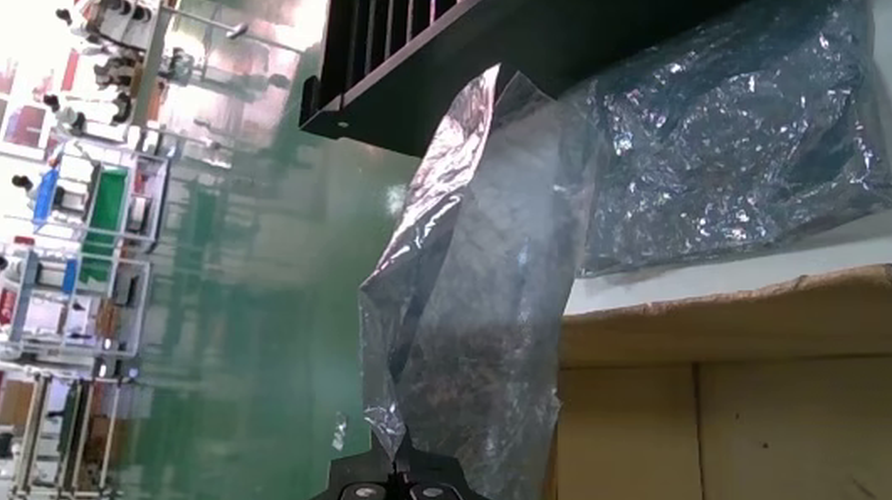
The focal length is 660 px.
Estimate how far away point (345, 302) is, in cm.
285.0
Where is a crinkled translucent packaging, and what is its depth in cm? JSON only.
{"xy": [741, 130], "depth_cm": 41.0}
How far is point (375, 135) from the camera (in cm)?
66.7
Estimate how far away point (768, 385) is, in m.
0.373
